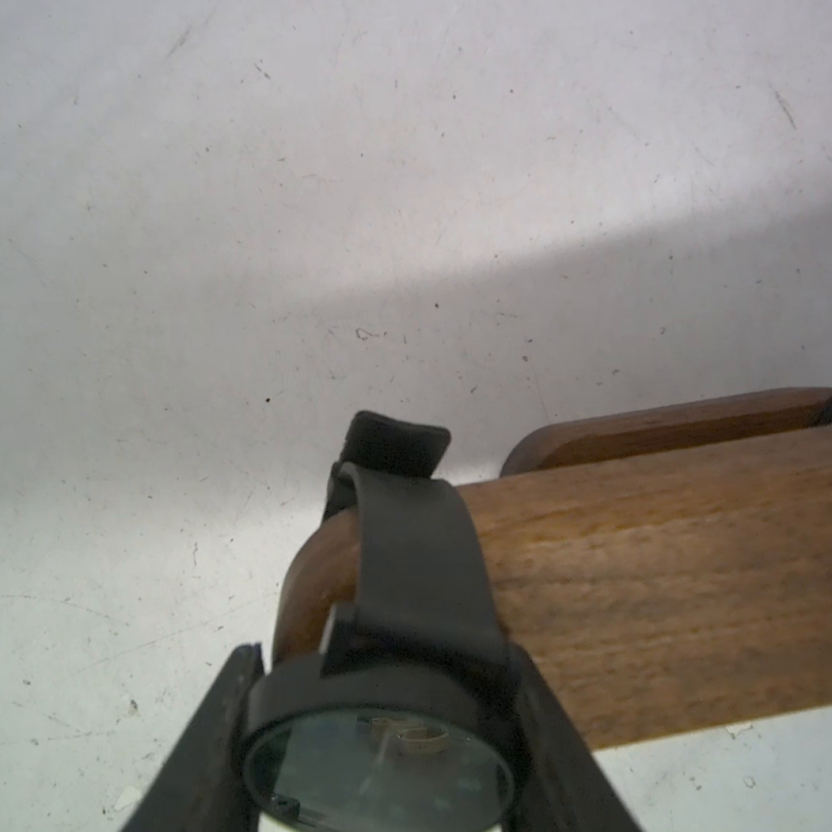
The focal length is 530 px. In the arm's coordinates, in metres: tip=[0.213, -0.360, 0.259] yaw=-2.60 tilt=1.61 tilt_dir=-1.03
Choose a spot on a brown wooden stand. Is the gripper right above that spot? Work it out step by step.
Brown wooden stand: at (704, 578)
Going straight down, the gripper lands at: (364, 667)
Gap right in the image ~ 0.063 m
Gap up in the image ~ 0.009 m
Image right, in the arm's axes = (cos(yaw), sin(yaw)) = (cos(-2.60), sin(-2.60)) = (-0.857, -0.516)
Image up, in the arm's axes = (-sin(yaw), cos(yaw)) = (0.516, -0.857)
Move = gap right * image right + gap up * image up = 0.063 * (-0.857, -0.516) + 0.009 * (0.516, -0.857) = (-0.049, -0.040) m
Goal = tip + move = (0.213, -0.360) + (-0.049, -0.040) = (0.164, -0.400) m
Distance to move = sqrt((-0.049)**2 + (-0.040)**2) = 0.063 m
Lined up (within 0.02 m)? 0.063 >= 0.02, so no
